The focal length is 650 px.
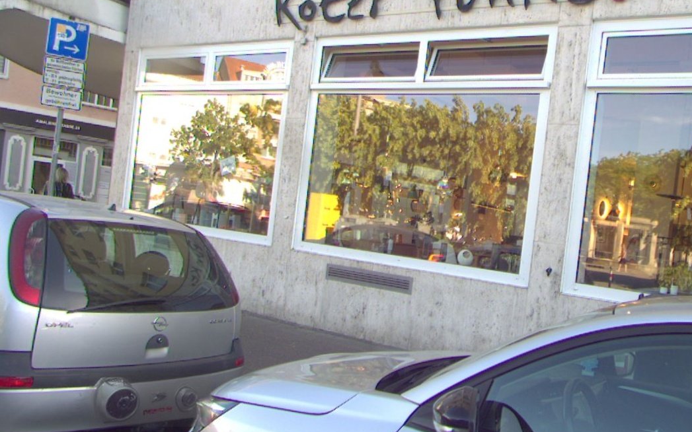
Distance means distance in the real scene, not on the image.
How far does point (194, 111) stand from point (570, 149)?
7253 mm

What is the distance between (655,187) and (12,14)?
1023 centimetres

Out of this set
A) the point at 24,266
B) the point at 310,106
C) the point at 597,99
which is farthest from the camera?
the point at 310,106

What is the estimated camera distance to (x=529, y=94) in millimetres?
6562

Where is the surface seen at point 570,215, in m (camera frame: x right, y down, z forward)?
(2.20, -0.01, 6.14)

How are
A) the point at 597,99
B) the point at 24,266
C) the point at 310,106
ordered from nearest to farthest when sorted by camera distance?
1. the point at 24,266
2. the point at 597,99
3. the point at 310,106

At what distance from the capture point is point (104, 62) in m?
12.7

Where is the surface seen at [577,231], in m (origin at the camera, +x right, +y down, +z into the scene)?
(2.27, 0.14, 6.14)

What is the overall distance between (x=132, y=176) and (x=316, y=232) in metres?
3.53

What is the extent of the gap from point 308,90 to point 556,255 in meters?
3.88

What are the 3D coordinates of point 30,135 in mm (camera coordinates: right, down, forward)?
(-11522, -2853, 26524)

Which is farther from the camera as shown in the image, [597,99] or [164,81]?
[164,81]

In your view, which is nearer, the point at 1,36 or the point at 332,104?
the point at 332,104

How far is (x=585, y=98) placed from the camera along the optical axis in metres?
6.14

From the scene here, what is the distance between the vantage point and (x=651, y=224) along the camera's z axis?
10642 millimetres

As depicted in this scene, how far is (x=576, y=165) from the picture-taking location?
614 cm

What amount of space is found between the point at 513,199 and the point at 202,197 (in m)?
19.4

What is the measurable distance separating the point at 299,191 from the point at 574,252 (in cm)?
363

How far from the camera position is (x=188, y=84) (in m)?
11.5

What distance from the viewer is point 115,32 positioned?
11.0 meters

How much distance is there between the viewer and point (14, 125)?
2621 centimetres

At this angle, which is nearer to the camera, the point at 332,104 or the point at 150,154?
the point at 332,104

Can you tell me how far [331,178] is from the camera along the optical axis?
8.83m
